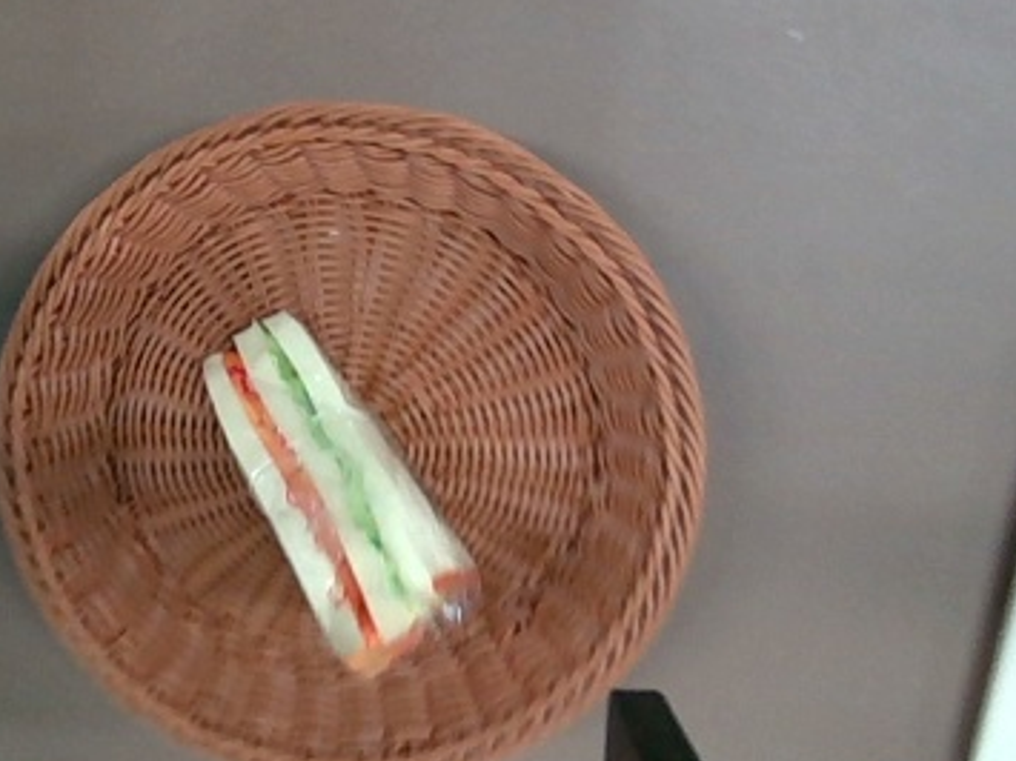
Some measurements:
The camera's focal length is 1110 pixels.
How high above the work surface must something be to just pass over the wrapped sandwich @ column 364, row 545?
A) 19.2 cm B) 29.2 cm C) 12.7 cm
C)

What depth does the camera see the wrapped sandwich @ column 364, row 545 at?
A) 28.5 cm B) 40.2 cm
B)

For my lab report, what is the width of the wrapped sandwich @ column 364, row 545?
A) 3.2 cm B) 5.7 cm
B)

